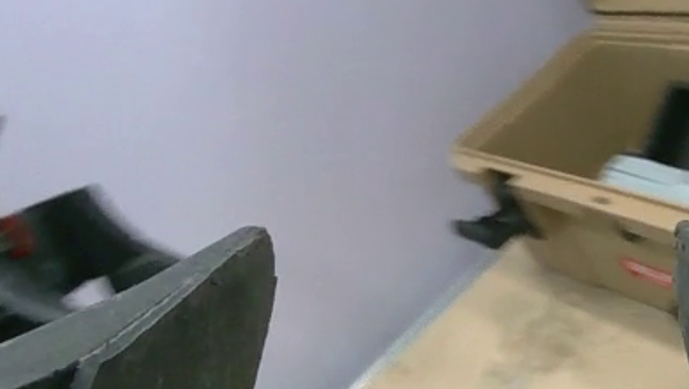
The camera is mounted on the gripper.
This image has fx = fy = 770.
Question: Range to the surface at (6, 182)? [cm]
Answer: Approximately 70.8 centimeters

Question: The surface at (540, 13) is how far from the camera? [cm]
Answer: Approximately 90.6 centimeters

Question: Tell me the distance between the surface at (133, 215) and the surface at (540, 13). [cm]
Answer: Approximately 51.7 centimeters

